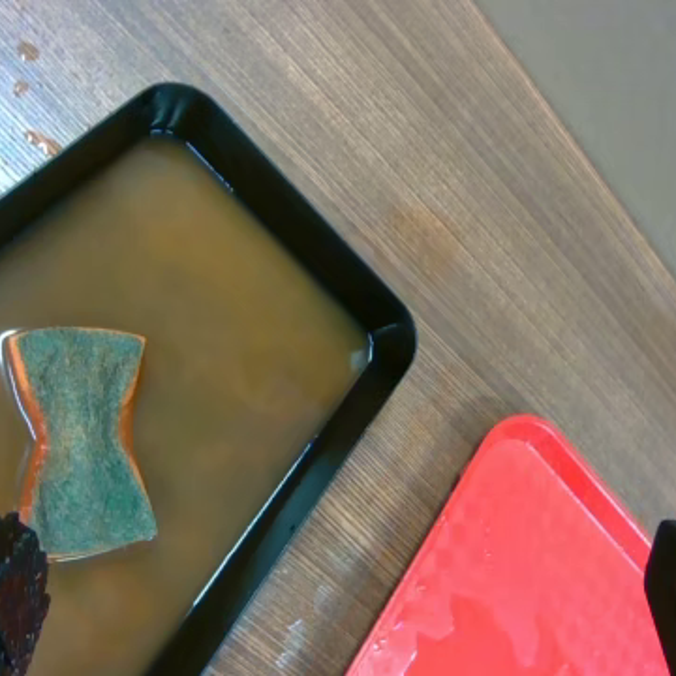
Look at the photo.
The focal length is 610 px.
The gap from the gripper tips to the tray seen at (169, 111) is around 10.5 inches.
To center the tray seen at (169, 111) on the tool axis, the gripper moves 3.4 inches left and 1.6 inches up.
